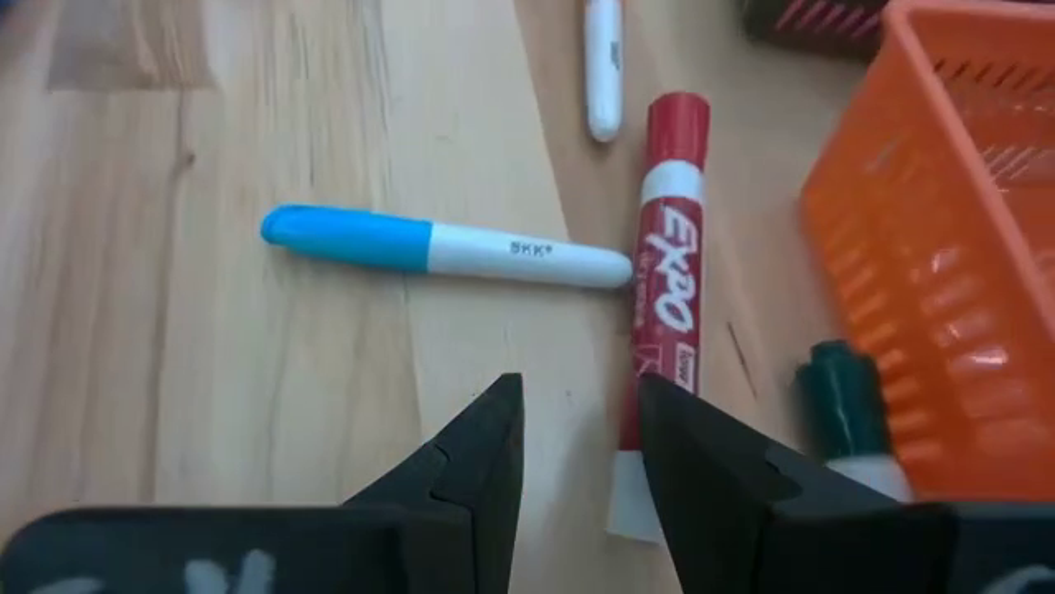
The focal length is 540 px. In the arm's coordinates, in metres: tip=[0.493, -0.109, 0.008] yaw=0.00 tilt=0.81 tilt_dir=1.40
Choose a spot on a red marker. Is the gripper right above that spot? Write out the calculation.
Red marker: at (668, 263)
Where the gripper would land: (560, 409)
Gap right in the image ≈ 0.023 m
Gap up in the image ≈ 0.032 m
Image right, in the arm's axes = (cos(yaw), sin(yaw)) = (cos(0.00), sin(0.00)) = (1.000, 0.000)
Image up, in the arm's axes = (-sin(yaw), cos(yaw)) = (0.000, 1.000)
Move = gap right × image right + gap up × image up = 0.023 × (1.000, 0.000) + 0.032 × (0.000, 1.000) = (0.023, 0.032) m
Target = tip + move = (0.493, -0.109) + (0.023, 0.032) = (0.516, -0.077) m
Distance to move = √(0.023² + 0.032²) = 0.039 m
Lined up (within 0.02 m)? 0.039 ≥ 0.02, so no
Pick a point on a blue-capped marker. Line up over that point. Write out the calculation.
Blue-capped marker: at (365, 238)
Where the gripper would land: (560, 409)
Gap right in the image ≈ -0.048 m
Gap up in the image ≈ 0.035 m
Image right, in the arm's axes = (cos(yaw), sin(yaw)) = (cos(0.00), sin(0.00)) = (1.000, 0.000)
Image up, in the arm's axes = (-sin(yaw), cos(yaw)) = (0.000, 1.000)
Move = gap right × image right + gap up × image up = -0.048 × (1.000, 0.000) + 0.035 × (0.000, 1.000) = (-0.048, 0.035) m
Target = tip + move = (0.493, -0.109) + (-0.048, 0.035) = (0.445, -0.074) m
Distance to move = √((-0.048)² + 0.035²) = 0.059 m
Lined up before the move (within 0.02 m)? 0.059 ≥ 0.02, so no
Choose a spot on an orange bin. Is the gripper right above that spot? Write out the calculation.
Orange bin: at (928, 192)
Where the gripper would land: (560, 409)
Gap right in the image ≈ 0.066 m
Gap up in the image ≈ 0.037 m
Image right, in the arm's axes = (cos(yaw), sin(yaw)) = (cos(0.00), sin(0.00)) = (1.000, 0.000)
Image up, in the arm's axes = (-sin(yaw), cos(yaw)) = (0.000, 1.000)
Move = gap right × image right + gap up × image up = 0.066 × (1.000, 0.000) + 0.037 × (0.000, 1.000) = (0.066, 0.037) m
Target = tip + move = (0.493, -0.109) + (0.066, 0.037) = (0.559, -0.072) m
Distance to move = √(0.066² + 0.037²) = 0.076 m
Lined up (within 0.02 m)? 0.076 ≥ 0.02, so no
